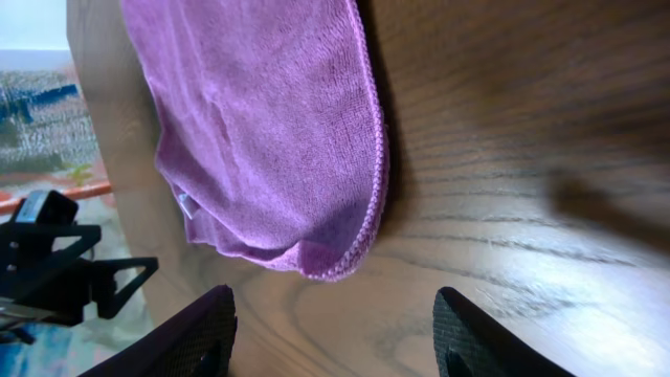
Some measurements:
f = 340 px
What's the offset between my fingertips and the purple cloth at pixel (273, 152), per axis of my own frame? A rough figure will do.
0.04 metres to the left, 0.00 metres up, 0.13 metres forward.

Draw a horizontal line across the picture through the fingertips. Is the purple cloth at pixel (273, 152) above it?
Yes.

